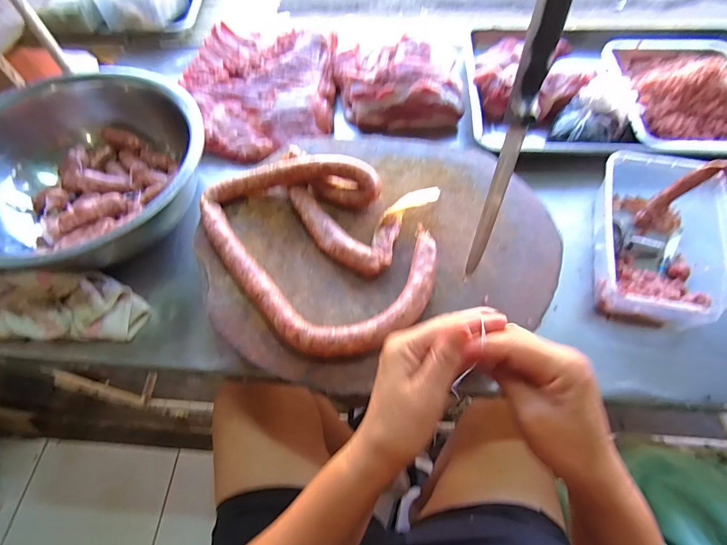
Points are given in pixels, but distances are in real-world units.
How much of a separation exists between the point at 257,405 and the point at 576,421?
0.405 metres

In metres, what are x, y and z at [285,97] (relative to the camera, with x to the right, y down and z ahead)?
(-0.150, -0.335, 0.704)

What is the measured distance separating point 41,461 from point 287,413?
0.981m

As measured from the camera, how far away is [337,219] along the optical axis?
51.3 cm

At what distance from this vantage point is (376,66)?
28.40 inches

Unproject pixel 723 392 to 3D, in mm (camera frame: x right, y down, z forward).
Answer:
(499, 166, 510)

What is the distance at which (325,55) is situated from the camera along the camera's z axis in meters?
0.766

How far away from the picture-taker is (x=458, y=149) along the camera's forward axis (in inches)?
22.91

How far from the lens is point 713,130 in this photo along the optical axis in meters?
0.675

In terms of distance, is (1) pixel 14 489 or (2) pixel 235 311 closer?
(2) pixel 235 311

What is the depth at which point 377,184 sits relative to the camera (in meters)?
0.487

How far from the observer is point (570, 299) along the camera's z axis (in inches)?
21.39

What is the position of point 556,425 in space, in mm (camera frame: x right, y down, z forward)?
(129, 102, 246)

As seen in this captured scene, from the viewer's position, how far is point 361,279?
45.9cm

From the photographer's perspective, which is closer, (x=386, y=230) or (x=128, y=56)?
(x=386, y=230)

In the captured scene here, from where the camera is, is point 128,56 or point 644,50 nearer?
point 644,50

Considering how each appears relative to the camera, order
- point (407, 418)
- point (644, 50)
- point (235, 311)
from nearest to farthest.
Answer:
point (407, 418)
point (235, 311)
point (644, 50)

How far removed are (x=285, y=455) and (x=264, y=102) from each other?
0.611 metres

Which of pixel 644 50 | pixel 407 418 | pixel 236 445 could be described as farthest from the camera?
pixel 644 50

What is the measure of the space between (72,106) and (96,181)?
11.1cm

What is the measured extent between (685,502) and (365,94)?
0.794 meters

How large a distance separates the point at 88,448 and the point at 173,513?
0.290 metres

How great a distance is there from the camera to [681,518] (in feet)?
1.566
